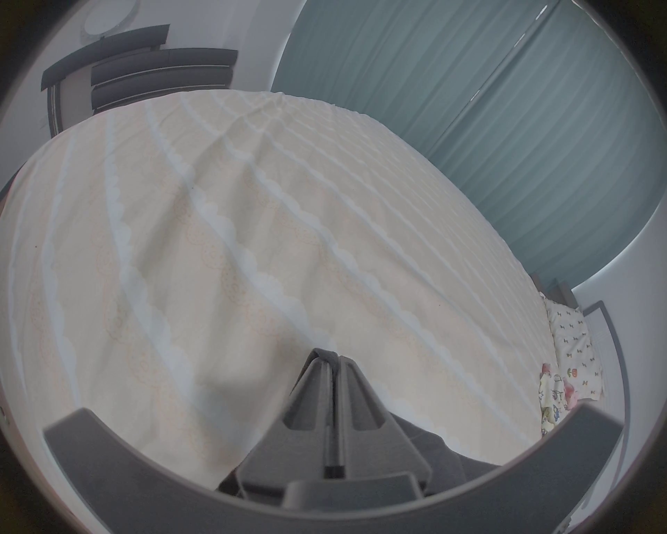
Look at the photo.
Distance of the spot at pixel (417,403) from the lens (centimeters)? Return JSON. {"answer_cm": 12.0}
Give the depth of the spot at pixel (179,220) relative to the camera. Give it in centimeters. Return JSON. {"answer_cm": 11.2}
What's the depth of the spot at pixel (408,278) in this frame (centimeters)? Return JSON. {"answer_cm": 19.3}
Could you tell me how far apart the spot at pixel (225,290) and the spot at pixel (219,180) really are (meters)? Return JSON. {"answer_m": 0.115}
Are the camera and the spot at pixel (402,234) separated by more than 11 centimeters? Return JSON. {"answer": true}
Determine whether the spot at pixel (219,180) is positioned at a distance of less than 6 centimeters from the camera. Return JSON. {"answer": false}
